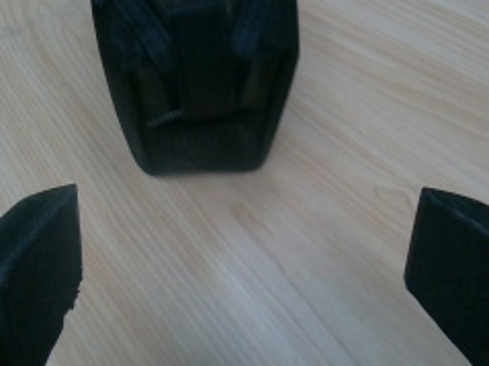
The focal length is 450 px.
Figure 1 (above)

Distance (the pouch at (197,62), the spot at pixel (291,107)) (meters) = 0.09
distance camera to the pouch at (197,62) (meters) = 0.15
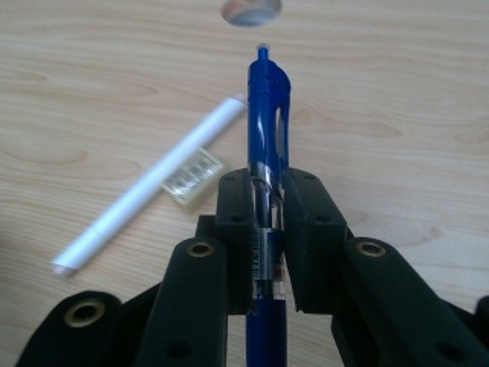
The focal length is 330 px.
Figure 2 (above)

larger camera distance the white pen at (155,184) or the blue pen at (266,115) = white pen
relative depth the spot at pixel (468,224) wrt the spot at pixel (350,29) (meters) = -0.08
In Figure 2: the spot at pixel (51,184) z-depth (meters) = 0.21
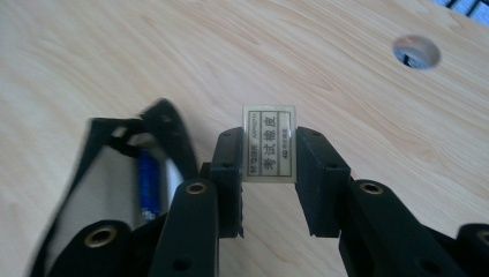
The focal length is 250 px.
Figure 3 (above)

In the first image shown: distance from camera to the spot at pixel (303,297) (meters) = 0.16
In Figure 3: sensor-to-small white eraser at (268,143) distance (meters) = 0.11
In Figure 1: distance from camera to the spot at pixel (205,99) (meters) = 0.16
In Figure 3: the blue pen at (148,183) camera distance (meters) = 0.22
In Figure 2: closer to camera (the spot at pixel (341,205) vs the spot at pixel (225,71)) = spot at pixel (341,205)
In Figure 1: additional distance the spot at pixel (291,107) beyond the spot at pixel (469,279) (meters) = 0.15
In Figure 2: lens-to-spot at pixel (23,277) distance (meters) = 0.18
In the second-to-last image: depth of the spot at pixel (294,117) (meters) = 0.21
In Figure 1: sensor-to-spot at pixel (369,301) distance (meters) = 0.17
